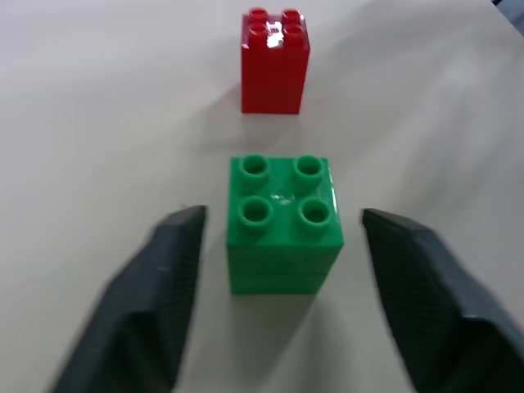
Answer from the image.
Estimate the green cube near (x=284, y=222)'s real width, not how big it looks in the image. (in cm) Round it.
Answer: 3 centimetres
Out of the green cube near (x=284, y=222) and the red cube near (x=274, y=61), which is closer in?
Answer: the green cube
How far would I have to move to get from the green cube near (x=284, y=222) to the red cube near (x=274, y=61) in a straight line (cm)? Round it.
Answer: 10 centimetres
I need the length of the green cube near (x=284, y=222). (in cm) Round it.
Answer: 5 centimetres
